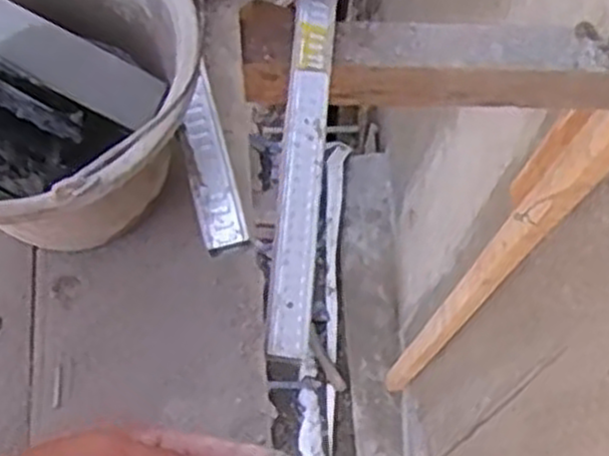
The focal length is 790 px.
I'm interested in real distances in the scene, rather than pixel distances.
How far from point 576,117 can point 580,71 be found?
219 mm

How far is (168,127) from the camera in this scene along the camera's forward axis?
53.6cm

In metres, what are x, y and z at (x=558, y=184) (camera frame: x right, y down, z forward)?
(0.342, -0.056, 1.101)

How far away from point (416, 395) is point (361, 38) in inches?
57.91

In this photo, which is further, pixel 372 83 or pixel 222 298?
pixel 372 83

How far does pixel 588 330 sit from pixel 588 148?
0.245 metres

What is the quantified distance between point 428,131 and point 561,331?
1.095m

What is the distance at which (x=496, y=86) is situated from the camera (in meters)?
0.848

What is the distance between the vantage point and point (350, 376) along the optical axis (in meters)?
2.401

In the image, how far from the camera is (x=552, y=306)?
1.181 metres

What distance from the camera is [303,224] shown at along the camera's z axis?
0.716m

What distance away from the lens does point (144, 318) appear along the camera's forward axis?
65.9 cm

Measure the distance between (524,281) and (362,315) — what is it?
1194 millimetres

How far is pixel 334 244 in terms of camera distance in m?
2.652

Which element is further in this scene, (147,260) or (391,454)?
(391,454)

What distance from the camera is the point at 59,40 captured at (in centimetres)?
60.9

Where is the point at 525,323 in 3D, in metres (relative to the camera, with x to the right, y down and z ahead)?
(0.346, 0.152, 1.263)

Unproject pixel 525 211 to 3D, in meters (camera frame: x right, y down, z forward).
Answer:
(0.312, -0.021, 1.153)

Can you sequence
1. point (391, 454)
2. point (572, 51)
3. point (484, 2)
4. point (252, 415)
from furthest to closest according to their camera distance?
point (391, 454) → point (484, 2) → point (572, 51) → point (252, 415)

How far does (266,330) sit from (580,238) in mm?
602

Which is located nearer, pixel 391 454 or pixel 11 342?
pixel 11 342

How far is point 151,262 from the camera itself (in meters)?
0.682

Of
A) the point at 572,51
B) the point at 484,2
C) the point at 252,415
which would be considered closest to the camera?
the point at 252,415
